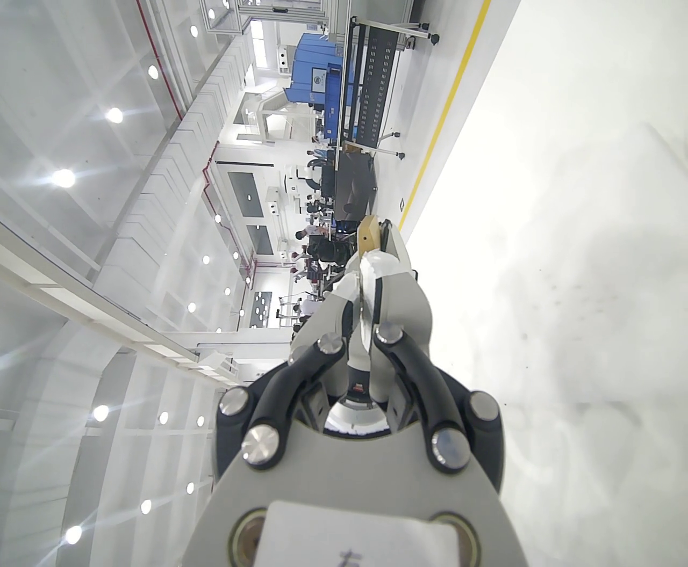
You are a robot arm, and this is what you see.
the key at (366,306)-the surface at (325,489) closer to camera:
The surface at (325,489).
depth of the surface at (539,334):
263 mm.
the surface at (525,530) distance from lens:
231 mm.
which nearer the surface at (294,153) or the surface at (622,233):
The surface at (622,233).
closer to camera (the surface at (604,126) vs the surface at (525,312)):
The surface at (604,126).
